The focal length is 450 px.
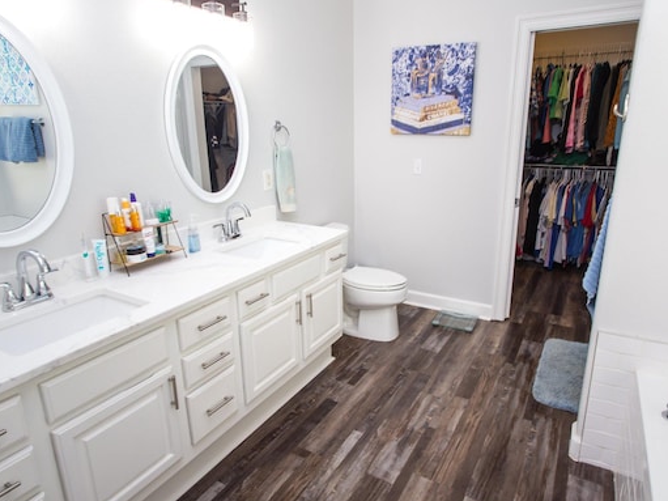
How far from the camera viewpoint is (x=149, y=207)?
204 centimetres

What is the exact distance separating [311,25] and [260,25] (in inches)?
20.7

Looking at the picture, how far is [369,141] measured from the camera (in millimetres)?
3533

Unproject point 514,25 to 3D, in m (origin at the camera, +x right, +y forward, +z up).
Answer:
(1.16, 2.81, 1.44)

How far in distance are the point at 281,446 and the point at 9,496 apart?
110 centimetres

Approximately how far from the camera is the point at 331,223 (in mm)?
3394

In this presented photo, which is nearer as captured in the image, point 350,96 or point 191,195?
point 191,195

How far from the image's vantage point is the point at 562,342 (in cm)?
298

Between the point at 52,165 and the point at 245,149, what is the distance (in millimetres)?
1026

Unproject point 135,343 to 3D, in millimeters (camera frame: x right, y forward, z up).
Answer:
(-644, 1469, -301)

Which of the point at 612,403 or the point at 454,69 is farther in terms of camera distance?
the point at 454,69

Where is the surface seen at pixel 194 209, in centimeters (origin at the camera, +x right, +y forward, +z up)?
(-71, 228, 21)

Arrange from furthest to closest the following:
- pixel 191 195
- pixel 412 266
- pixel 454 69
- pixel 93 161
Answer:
pixel 412 266 → pixel 454 69 → pixel 191 195 → pixel 93 161

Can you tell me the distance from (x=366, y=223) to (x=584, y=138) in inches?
84.5

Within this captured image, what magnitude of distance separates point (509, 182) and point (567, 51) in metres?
2.22

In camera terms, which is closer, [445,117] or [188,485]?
[188,485]

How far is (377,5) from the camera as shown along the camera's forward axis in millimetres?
3242

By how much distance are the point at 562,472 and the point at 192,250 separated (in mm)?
1962

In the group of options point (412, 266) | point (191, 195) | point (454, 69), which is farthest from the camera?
point (412, 266)

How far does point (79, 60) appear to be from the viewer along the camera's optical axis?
1726 mm

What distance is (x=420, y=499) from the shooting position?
70.3 inches

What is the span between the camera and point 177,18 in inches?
81.1

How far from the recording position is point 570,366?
266 centimetres
